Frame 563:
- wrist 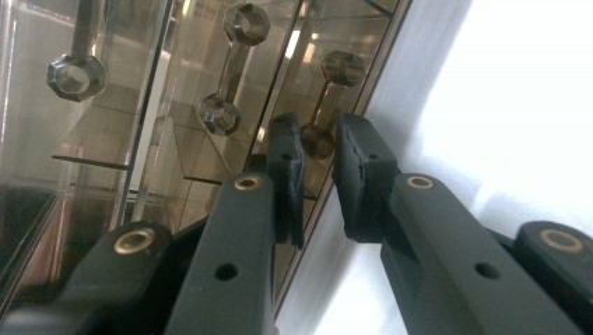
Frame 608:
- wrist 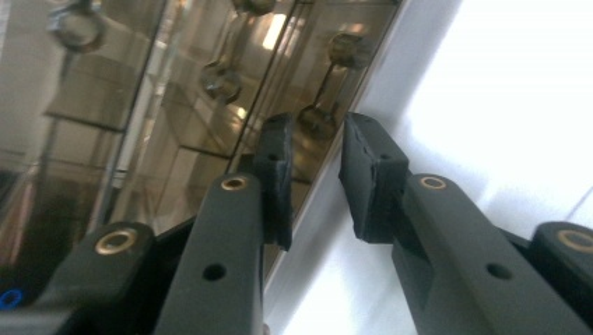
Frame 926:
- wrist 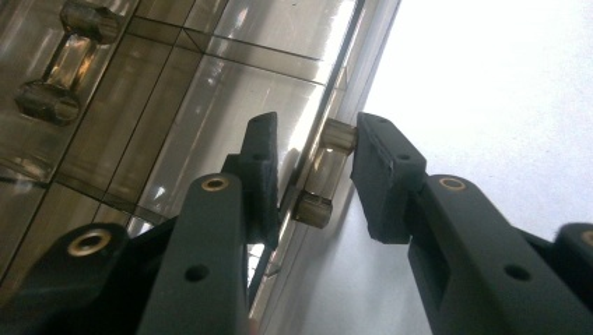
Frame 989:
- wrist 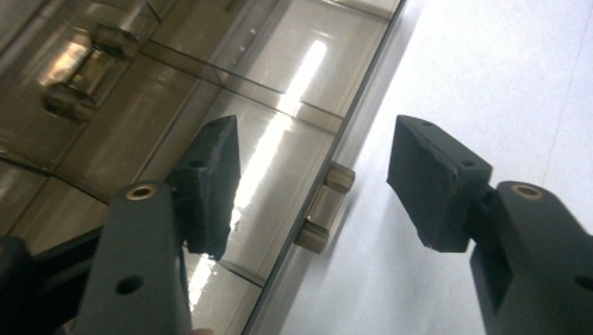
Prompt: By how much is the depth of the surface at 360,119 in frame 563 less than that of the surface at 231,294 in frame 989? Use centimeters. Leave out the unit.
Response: 2.8

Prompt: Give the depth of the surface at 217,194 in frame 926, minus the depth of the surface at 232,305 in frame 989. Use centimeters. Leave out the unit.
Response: -5.3

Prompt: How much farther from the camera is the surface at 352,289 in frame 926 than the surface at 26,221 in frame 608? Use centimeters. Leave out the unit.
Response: 2.8

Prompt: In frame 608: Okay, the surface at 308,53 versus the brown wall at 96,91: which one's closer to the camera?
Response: brown wall at 96,91

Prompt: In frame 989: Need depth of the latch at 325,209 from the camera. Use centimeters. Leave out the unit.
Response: 11.4

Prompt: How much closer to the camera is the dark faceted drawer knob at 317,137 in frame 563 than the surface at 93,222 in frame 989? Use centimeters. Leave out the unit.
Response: 3.4

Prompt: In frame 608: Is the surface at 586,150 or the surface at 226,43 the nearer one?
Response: surface at 586,150

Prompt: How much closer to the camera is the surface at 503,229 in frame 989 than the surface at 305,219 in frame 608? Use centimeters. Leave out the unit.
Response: 5.9

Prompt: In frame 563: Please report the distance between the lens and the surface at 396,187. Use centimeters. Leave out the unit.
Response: 6.9

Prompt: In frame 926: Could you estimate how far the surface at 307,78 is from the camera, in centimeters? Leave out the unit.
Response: 11.9

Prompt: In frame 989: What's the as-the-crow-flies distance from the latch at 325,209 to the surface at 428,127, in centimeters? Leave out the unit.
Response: 4.6

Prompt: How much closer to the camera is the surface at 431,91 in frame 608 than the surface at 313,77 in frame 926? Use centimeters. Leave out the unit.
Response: 2.8

